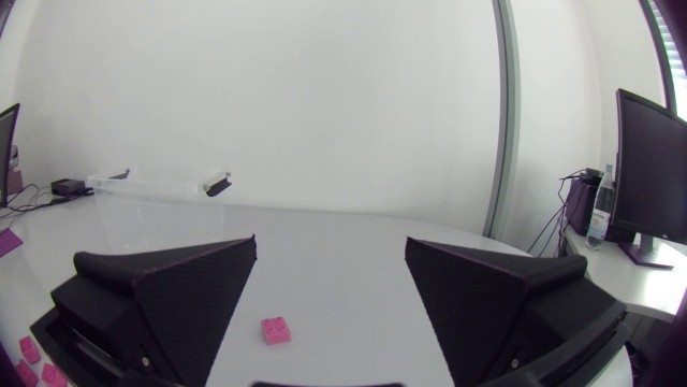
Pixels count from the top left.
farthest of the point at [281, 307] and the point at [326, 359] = the point at [281, 307]
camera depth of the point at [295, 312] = 322mm
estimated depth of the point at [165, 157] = 741mm
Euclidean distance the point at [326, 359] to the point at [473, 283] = 263mm
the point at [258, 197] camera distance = 793mm
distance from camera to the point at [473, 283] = 55mm
